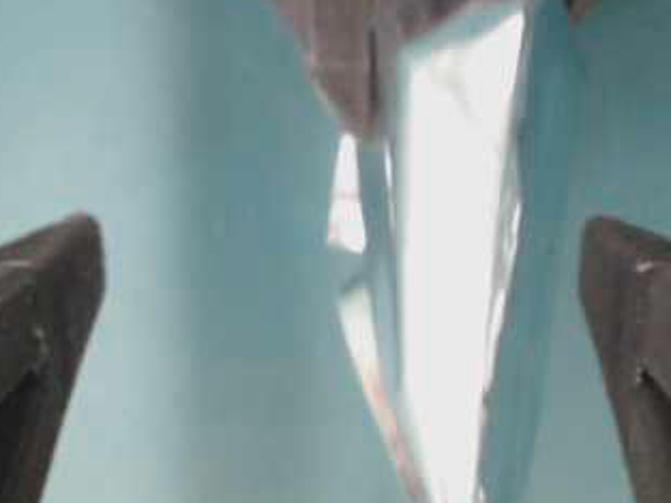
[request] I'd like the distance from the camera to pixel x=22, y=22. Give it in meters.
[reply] Approx. 0.289m
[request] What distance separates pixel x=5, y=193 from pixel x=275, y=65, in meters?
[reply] Approx. 0.066m
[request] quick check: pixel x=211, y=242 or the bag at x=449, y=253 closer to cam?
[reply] The bag at x=449, y=253
